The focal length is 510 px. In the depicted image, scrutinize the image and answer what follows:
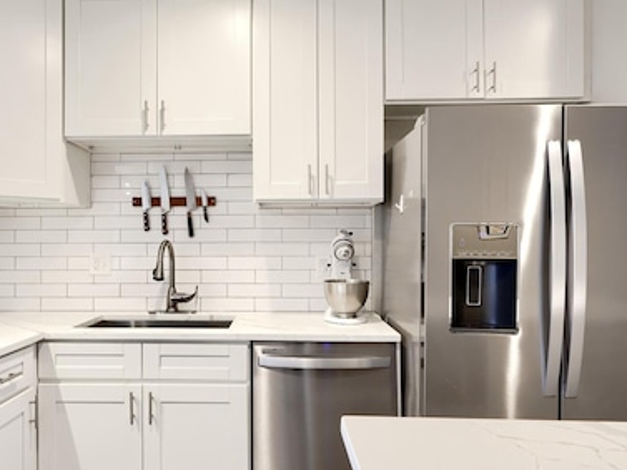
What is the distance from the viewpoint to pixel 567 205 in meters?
1.95

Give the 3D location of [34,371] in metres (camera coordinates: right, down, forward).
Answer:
(-1.20, 0.59, 2.08)

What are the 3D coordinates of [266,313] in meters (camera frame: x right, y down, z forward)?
(-0.27, 0.43, 2.80)

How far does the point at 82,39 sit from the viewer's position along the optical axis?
2.39 metres

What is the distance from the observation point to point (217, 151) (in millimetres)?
2797

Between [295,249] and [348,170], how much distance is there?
0.59 meters

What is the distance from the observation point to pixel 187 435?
218 centimetres

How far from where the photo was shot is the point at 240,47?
96.5 inches

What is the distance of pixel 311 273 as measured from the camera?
284cm

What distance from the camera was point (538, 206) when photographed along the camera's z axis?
6.43 feet

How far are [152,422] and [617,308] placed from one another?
188 centimetres

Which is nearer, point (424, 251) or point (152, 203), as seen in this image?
point (424, 251)

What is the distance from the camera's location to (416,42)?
2.51 meters

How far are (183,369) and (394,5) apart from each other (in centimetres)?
195

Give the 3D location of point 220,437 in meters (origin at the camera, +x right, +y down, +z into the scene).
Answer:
(-0.41, 0.88, 2.19)

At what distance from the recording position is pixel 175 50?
95.8 inches

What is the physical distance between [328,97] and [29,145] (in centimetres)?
142

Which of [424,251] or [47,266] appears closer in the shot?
[424,251]

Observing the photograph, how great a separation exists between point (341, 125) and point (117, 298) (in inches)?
59.8

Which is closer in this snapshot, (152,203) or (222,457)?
(222,457)

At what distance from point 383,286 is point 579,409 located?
1012 millimetres
